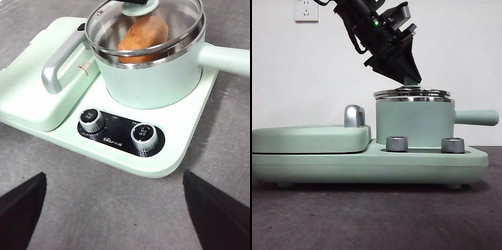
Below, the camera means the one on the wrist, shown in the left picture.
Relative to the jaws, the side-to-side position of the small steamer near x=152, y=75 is 4.7 cm to the right.
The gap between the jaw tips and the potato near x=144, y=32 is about 24.8 cm.
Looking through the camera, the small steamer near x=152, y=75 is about 29.7 cm away.
